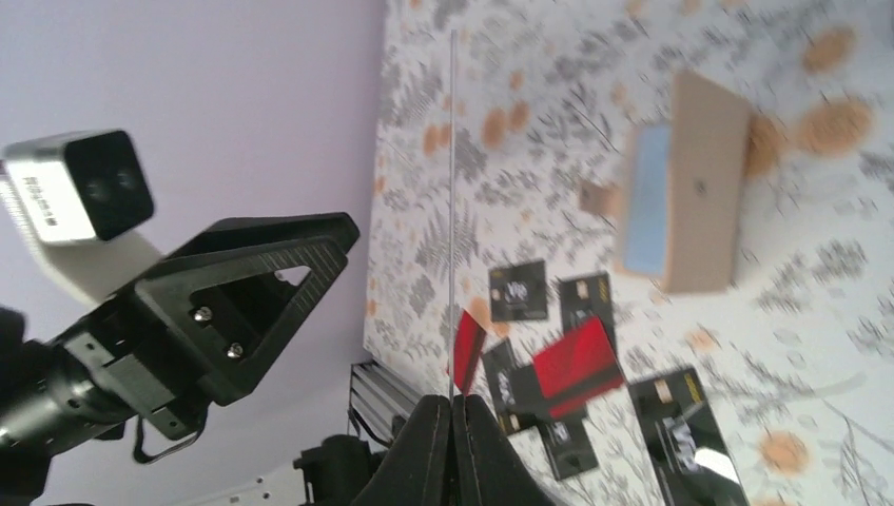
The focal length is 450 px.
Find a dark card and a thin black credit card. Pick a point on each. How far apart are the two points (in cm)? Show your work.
Dark card: at (517, 279), depth ≈ 42.5 cm
Thin black credit card: at (585, 292), depth ≈ 35.2 cm
Offset in the image plane ≈ 4.3 cm
Depth offset = 42.5 - 35.2 = 7.3 cm
Distance = sqrt(offset in the image plane^2 + depth offset^2) = sqrt(4.3^2 + 7.3^2) = 8.5 cm
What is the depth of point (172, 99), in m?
0.655
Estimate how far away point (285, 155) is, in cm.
73.8
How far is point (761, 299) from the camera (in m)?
0.242
